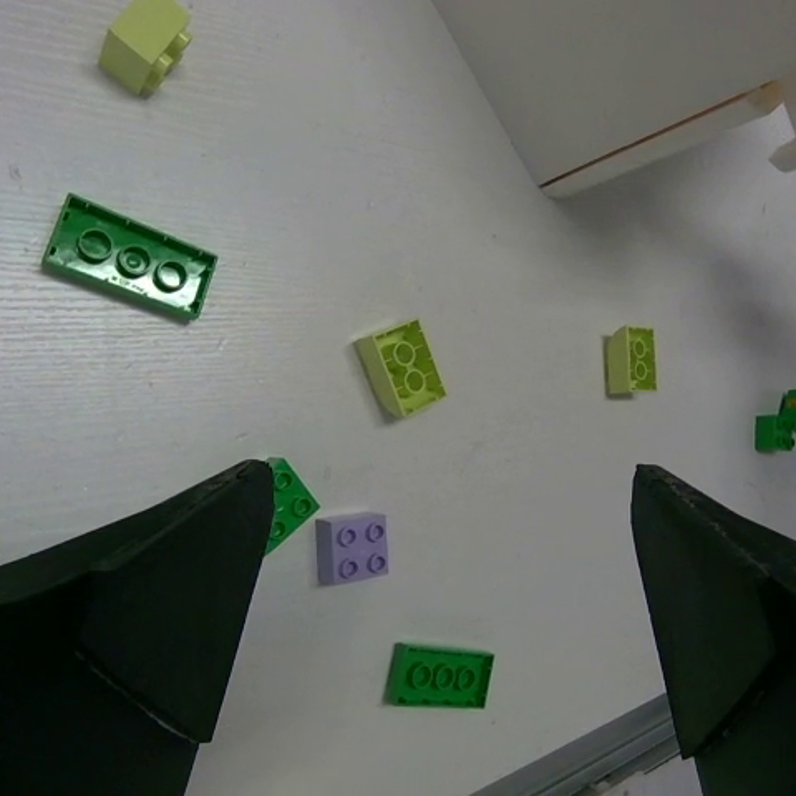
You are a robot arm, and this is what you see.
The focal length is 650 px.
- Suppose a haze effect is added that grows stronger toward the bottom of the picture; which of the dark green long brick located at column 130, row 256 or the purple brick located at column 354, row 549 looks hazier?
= the purple brick
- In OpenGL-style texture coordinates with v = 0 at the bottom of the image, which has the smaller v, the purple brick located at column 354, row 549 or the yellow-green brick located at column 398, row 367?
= the purple brick
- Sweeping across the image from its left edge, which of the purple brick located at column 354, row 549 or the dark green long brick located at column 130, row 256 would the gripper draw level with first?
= the dark green long brick
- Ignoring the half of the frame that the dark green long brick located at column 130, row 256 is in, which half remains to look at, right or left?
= right
